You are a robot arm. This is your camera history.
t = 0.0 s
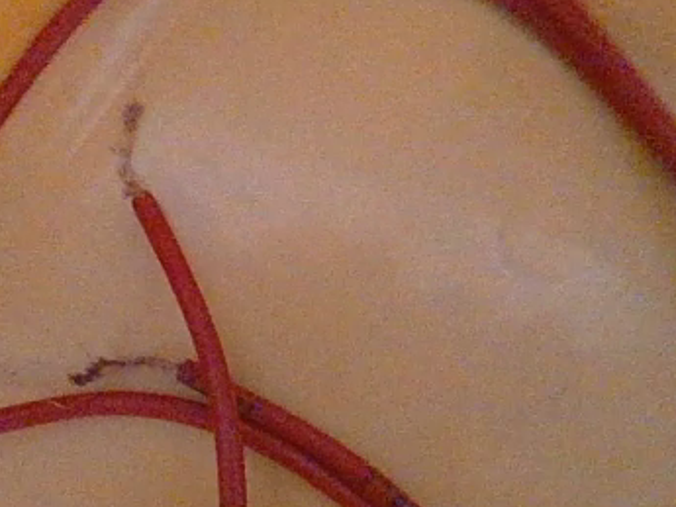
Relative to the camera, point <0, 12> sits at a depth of 9 cm.
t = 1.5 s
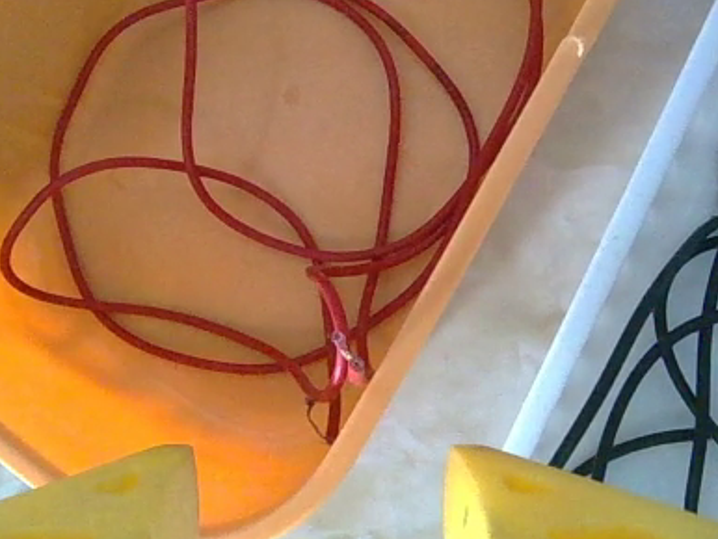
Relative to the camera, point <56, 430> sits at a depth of 21 cm.
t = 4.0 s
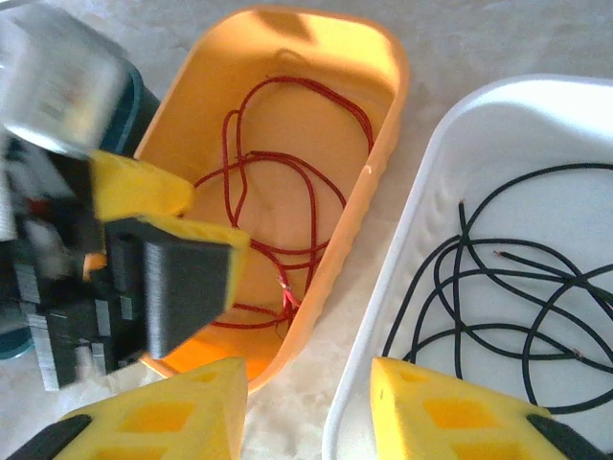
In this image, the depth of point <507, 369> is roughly 22 cm.
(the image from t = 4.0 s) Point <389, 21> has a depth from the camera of 30 cm.
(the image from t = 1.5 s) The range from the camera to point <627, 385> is 21 cm.
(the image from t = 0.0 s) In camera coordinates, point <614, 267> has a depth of 11 cm.
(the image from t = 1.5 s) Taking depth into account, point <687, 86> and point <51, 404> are 19 cm apart.
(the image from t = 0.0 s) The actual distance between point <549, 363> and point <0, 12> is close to 8 cm.
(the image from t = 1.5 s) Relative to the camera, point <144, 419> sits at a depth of 23 cm.
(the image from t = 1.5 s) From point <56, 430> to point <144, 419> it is 3 cm.
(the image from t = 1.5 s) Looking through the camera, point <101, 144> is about 25 cm away.
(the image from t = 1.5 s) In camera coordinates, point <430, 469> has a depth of 22 cm.
